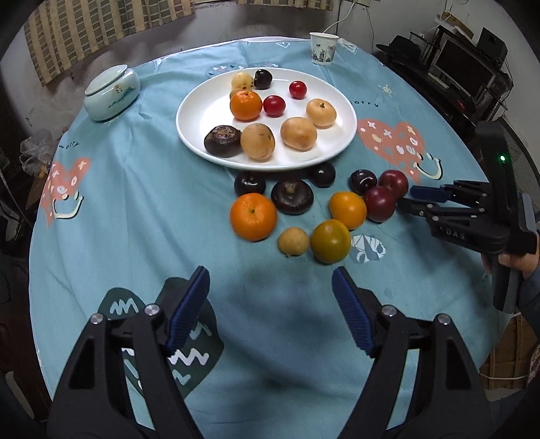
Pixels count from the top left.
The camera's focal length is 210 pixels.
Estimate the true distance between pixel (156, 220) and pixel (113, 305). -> 110 mm
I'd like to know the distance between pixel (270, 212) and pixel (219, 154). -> 96 mm
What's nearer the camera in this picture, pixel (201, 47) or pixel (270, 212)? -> Pixel (270, 212)
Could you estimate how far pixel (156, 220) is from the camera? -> 206 mm
